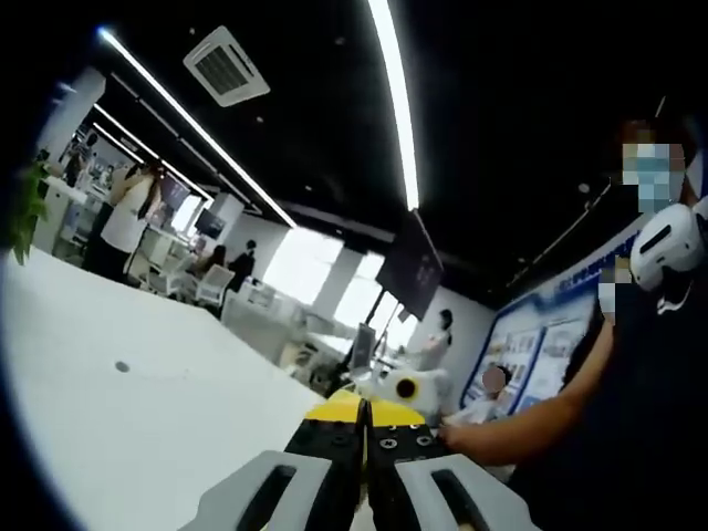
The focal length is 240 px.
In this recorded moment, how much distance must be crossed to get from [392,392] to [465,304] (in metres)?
4.334

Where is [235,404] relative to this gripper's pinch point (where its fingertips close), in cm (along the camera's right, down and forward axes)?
(-33.0, 24.9, 34.9)

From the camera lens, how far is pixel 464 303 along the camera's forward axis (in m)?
4.194

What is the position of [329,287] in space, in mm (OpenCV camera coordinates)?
(-769, 11, 4883)

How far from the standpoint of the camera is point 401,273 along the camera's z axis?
0.981m

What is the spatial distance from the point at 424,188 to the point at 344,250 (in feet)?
9.137

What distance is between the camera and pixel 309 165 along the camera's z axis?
311.8cm

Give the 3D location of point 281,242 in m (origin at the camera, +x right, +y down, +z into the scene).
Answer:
(-2.033, -1.056, 5.336)

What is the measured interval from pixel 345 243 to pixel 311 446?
5.183m

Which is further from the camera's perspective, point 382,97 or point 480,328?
point 480,328

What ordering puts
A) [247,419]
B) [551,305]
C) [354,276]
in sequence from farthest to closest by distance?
[354,276], [551,305], [247,419]

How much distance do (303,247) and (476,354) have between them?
14.126 ft

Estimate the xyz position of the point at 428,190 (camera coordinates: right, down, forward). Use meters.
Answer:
(0.761, -1.160, 2.601)

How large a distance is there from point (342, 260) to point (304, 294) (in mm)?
1094

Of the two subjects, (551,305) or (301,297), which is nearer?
(551,305)

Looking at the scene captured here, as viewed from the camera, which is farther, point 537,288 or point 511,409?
point 537,288

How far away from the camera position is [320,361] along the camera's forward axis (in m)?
2.148

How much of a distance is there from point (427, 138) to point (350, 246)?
3.414m

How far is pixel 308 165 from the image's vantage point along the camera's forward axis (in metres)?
3.126

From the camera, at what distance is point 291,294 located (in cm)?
493.5

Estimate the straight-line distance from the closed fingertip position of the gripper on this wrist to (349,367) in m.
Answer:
1.008

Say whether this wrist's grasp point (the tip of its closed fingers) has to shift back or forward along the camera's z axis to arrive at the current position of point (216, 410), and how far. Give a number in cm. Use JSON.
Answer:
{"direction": "forward", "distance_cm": 27.4}

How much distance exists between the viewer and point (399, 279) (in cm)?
98.8

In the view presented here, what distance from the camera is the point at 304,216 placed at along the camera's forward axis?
4.699 m

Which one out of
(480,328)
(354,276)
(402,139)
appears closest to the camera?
(402,139)

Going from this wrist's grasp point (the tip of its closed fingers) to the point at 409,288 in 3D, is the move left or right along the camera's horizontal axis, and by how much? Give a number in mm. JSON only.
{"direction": "right", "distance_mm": 208}

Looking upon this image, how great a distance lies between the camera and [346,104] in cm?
179.8
